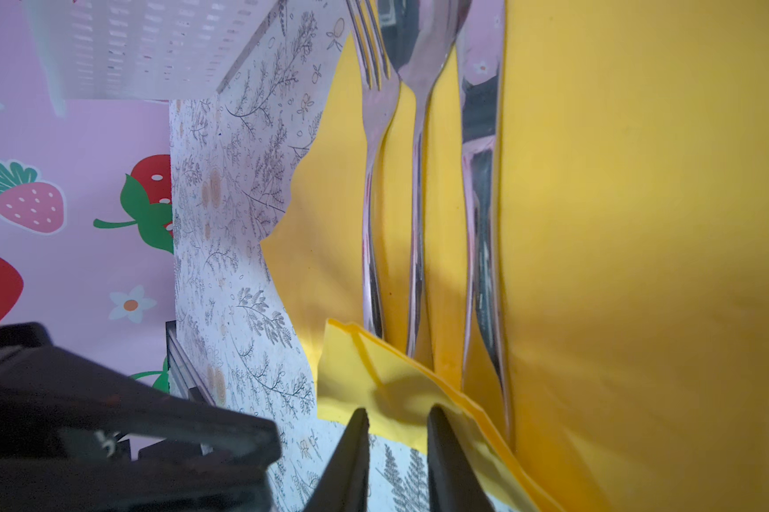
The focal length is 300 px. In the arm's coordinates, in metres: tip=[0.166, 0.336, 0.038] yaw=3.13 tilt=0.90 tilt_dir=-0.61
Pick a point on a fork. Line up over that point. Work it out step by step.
Fork: pixel (380, 79)
Going straight down, the gripper lands at: (407, 420)
Offset right in the picture: about -0.025 m
Offset up in the picture: about 0.120 m
Picture right, in the arm's axes = (cos(yaw), sin(yaw)) = (cos(3.13), sin(3.13)) = (-1.000, 0.012)
Picture up, in the arm's axes = (-sin(yaw), cos(yaw)) = (-0.012, -1.000)
Move = offset right * picture right + offset up * picture up = -0.025 * (-1.000, 0.012) + 0.120 * (-0.012, -1.000) = (0.024, -0.120) m
Target = tip + move = (0.166, 0.336) + (0.024, -0.120) = (0.190, 0.216) m
Distance to move = sqrt(0.024^2 + (-0.120)^2) = 0.122 m
Lined up before moving (within 0.02 m)? 0.122 >= 0.02, so no
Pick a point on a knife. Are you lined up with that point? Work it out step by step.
Knife: pixel (480, 50)
Going straight down, the gripper lands at: (407, 420)
Offset right in the picture: about 0.021 m
Offset up in the picture: about 0.110 m
Picture right, in the arm's axes = (cos(yaw), sin(yaw)) = (cos(3.13), sin(3.13)) = (-1.000, 0.012)
Picture up, in the arm's axes = (-sin(yaw), cos(yaw)) = (-0.012, -1.000)
Move = offset right * picture right + offset up * picture up = 0.021 * (-1.000, 0.012) + 0.110 * (-0.012, -1.000) = (-0.022, -0.110) m
Target = tip + move = (0.166, 0.336) + (-0.022, -0.110) = (0.144, 0.226) m
Distance to move = sqrt((-0.022)^2 + (-0.110)^2) = 0.112 m
Lined up (within 0.02 m)? 0.112 >= 0.02, so no
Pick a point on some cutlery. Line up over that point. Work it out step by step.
Cutlery: pixel (418, 24)
Going straight down, the gripper lands at: (407, 420)
Offset right in the picture: about 0.004 m
Offset up in the picture: about 0.122 m
Picture right, in the arm's axes = (cos(yaw), sin(yaw)) = (cos(3.13), sin(3.13)) = (-1.000, 0.012)
Picture up, in the arm's axes = (-sin(yaw), cos(yaw)) = (-0.012, -1.000)
Move = offset right * picture right + offset up * picture up = 0.004 * (-1.000, 0.012) + 0.122 * (-0.012, -1.000) = (-0.005, -0.122) m
Target = tip + move = (0.166, 0.336) + (-0.005, -0.122) = (0.161, 0.214) m
Distance to move = sqrt((-0.005)^2 + (-0.122)^2) = 0.122 m
Lined up before moving (within 0.02 m)? 0.122 >= 0.02, so no
